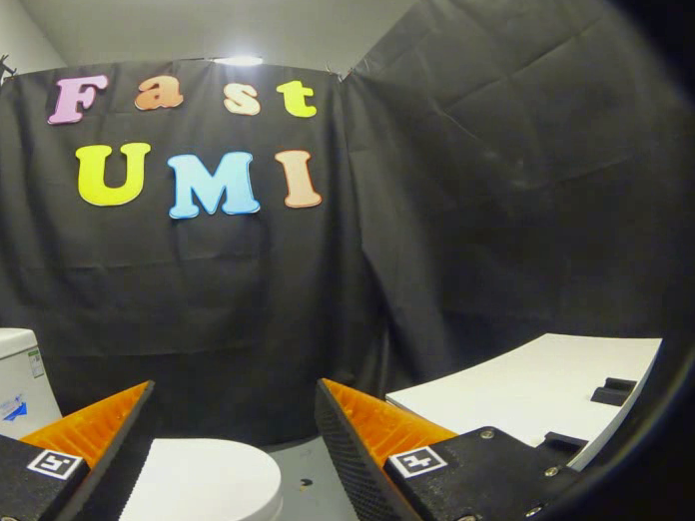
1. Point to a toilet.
[16, 395]
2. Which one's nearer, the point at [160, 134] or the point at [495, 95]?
point at [495, 95]
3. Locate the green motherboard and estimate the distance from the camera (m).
no green motherboard in view
